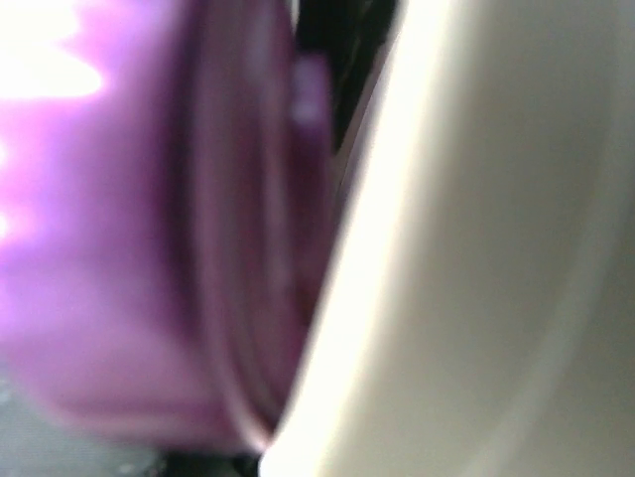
Q: Estimate depth: the spot at x=588, y=452. Use inches.
A: 1.2
